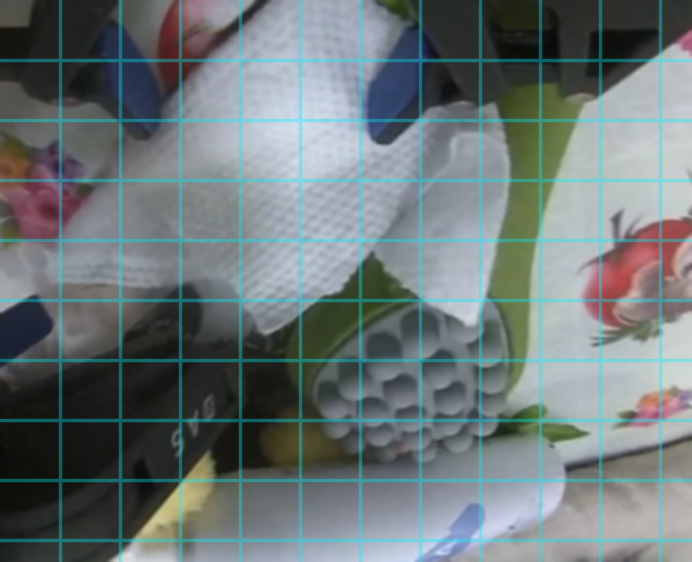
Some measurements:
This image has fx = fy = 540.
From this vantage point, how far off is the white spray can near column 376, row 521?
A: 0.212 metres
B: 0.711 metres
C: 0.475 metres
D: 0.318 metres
A
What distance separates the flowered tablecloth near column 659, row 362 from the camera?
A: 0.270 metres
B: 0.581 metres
A
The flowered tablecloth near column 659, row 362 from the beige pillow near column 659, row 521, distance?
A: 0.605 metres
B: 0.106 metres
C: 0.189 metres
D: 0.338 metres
C
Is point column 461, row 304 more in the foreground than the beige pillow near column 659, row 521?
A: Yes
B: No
A
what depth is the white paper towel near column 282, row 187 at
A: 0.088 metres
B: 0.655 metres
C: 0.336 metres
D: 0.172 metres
D
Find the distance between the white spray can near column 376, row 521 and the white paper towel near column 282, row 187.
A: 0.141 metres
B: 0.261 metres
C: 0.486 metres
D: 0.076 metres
A
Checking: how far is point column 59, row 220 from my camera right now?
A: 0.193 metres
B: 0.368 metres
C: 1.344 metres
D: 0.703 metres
A
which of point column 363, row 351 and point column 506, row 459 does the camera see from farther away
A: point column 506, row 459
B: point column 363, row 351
A
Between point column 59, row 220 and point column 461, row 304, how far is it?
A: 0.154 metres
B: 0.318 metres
A
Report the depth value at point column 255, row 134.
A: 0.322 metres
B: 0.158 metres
B
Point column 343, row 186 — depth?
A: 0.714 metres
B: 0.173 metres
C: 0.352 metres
B
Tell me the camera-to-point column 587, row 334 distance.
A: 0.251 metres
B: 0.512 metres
A
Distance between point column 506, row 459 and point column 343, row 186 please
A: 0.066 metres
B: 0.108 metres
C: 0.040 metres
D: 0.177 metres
D
